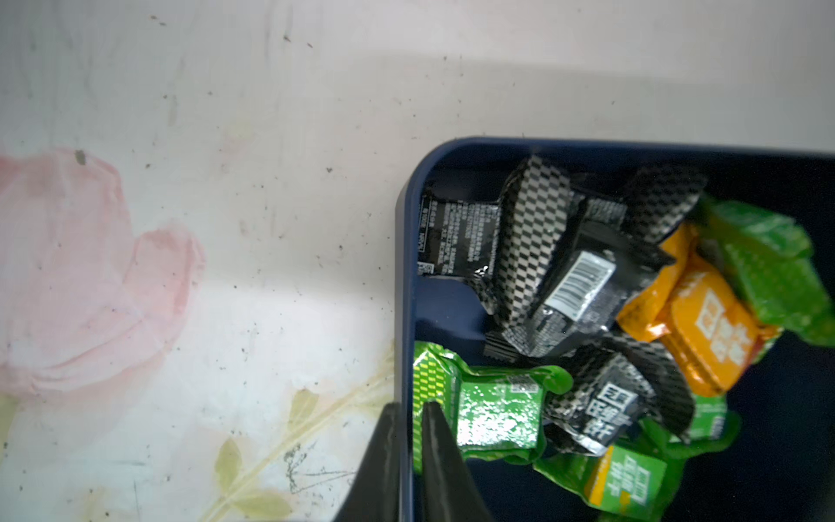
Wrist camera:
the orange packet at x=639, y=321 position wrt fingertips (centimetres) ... 10.1 right, 0.4 up, 4.1 forward
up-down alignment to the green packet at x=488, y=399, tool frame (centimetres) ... 3.2 down
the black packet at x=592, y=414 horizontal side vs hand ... right
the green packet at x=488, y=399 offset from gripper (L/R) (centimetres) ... 3.6 right
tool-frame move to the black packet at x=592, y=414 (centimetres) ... 8.8 right, 4.1 down, 3.2 forward
